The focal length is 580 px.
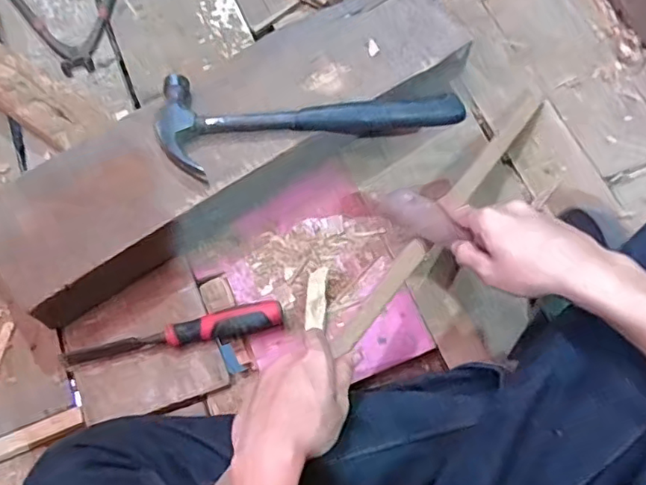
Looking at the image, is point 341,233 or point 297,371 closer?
point 297,371

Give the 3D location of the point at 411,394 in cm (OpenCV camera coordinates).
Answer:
(8.0, 14.0, 53.3)

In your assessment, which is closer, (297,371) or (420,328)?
(297,371)

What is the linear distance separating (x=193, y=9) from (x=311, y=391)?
24.53 inches

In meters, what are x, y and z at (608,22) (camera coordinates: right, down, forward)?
(0.387, -0.299, 0.816)

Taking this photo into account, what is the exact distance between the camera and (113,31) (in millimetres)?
802

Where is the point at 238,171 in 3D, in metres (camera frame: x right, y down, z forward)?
(-0.090, -0.075, 0.609)

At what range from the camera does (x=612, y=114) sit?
0.755 m

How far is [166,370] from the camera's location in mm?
608

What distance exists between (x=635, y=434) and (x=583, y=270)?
128mm

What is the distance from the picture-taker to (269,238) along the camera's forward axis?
0.679 meters

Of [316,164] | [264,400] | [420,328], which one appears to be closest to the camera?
[264,400]

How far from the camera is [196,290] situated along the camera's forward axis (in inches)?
25.57

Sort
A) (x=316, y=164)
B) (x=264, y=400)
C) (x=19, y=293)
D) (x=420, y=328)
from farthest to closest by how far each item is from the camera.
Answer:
1. (x=316, y=164)
2. (x=420, y=328)
3. (x=19, y=293)
4. (x=264, y=400)

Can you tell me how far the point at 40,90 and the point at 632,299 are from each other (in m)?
0.667

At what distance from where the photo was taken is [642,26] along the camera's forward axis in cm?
79.2

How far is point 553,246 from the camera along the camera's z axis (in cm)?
43.8

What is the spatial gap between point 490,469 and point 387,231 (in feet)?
0.982

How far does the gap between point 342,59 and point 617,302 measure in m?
0.412

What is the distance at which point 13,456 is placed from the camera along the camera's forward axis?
59.2 cm

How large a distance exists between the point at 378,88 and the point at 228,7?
304 mm

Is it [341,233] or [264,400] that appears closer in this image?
[264,400]

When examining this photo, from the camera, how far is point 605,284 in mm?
405
